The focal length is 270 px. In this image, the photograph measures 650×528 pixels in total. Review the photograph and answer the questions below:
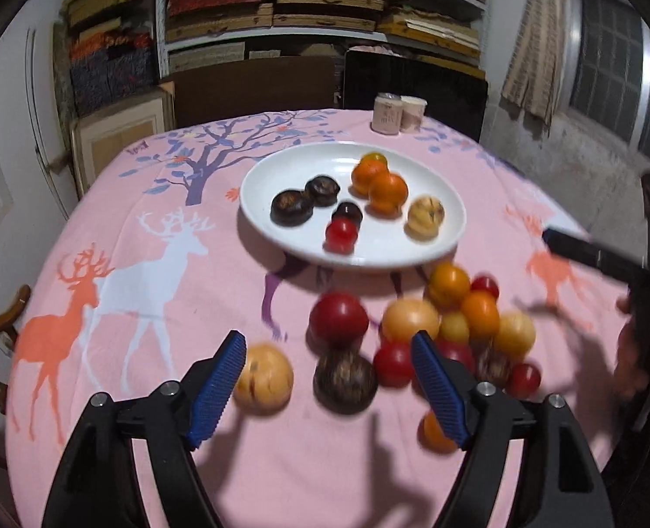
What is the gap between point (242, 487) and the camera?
4.41 inches

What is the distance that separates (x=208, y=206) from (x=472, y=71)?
1.789 m

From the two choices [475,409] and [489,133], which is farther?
[489,133]

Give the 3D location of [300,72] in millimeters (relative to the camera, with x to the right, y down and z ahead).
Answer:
(-126, -964, 1096)

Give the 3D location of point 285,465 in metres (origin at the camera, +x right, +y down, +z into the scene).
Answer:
(-0.024, 0.121, 0.127)

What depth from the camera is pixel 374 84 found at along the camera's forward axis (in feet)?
3.747

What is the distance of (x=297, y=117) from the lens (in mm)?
578

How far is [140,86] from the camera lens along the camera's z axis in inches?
36.00

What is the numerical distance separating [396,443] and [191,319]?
177 millimetres

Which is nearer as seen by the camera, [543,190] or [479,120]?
[543,190]

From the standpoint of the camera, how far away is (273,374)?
0.142 meters

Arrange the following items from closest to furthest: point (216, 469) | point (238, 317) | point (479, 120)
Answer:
point (216, 469), point (238, 317), point (479, 120)

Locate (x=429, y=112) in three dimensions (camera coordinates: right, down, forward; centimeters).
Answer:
(60.9, -89.2, 130.5)

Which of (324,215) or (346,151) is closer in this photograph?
(324,215)

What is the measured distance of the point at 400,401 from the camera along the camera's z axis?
16.0cm

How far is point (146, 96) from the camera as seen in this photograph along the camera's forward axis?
0.894m

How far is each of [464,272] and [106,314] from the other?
322mm

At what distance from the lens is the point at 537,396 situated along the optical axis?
148 mm

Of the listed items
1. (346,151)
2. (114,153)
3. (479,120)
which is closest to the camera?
(346,151)

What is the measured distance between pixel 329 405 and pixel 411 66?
1.565 meters

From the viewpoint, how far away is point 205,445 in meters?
0.129

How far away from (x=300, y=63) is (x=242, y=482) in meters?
1.484

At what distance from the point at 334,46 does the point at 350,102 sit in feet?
1.229
